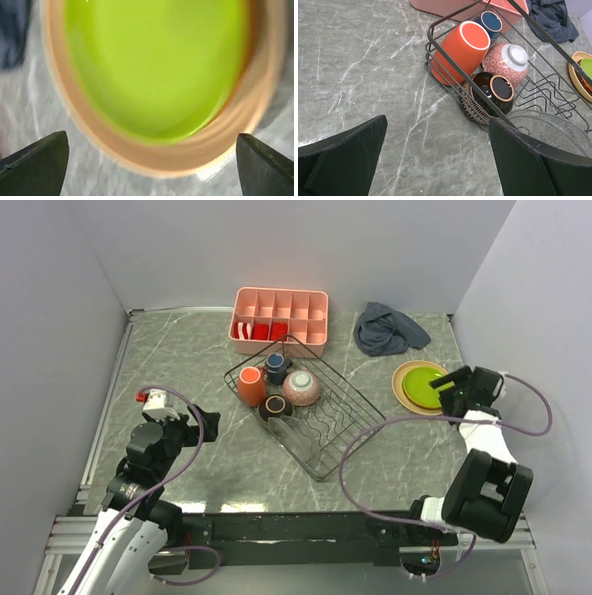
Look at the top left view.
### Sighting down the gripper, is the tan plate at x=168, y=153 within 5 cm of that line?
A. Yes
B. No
B

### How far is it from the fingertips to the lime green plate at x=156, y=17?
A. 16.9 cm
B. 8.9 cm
B

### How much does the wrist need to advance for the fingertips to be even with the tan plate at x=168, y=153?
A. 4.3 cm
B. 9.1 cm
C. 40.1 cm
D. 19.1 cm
A

